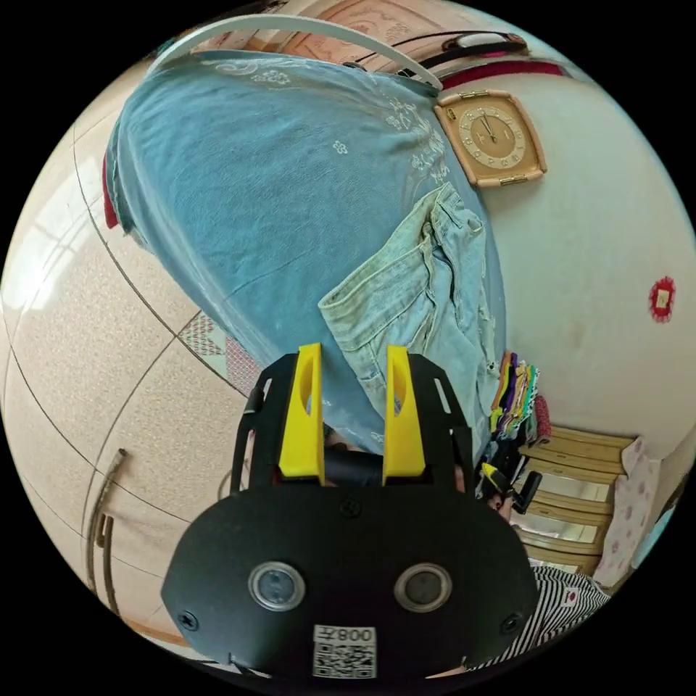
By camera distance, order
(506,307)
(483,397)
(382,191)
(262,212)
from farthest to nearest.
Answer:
1. (506,307)
2. (483,397)
3. (382,191)
4. (262,212)

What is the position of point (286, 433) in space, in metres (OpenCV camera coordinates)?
(-0.024, 0.030, 0.072)

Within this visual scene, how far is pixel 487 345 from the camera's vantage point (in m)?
0.61

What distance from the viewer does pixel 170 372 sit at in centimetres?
53.6

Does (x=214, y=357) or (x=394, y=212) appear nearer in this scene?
(x=394, y=212)

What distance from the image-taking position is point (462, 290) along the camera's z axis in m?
0.39

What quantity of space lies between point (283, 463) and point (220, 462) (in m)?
0.89

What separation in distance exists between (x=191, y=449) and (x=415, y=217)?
967 mm

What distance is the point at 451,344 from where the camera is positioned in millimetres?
362

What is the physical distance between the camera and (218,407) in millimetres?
657

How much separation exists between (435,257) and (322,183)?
0.21 meters

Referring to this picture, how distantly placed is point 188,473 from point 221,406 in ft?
1.11

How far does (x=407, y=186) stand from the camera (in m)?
0.24

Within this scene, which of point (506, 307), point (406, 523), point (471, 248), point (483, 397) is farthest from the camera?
point (506, 307)

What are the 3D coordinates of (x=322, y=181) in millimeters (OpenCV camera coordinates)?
(-26, -162, 151)

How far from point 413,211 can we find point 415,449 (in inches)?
12.06

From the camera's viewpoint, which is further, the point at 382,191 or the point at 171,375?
the point at 171,375

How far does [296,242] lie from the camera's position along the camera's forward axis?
0.484 ft

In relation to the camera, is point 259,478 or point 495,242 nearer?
point 259,478

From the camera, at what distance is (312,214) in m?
0.15

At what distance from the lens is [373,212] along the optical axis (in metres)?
0.20

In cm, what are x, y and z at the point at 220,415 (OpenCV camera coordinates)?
(-49.7, 23.9, 66.4)

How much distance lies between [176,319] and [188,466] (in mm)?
568
